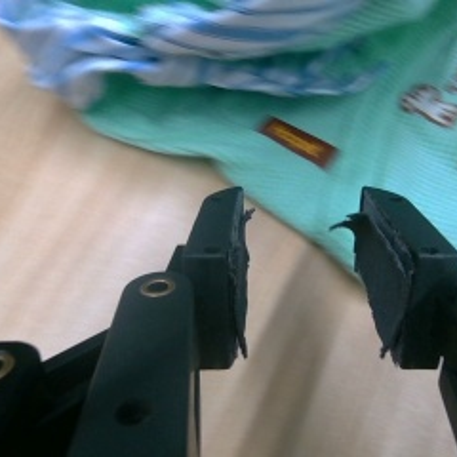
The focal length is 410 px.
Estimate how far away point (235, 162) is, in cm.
15.0
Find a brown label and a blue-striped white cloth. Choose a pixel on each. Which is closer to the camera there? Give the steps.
Brown label: pixel (290, 138), depth: about 15.5 cm
Blue-striped white cloth: pixel (178, 44), depth: about 13.3 cm
Depths: 13.3 < 15.5
Closer to the camera: blue-striped white cloth
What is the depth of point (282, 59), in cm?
15.3
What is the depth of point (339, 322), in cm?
12.7
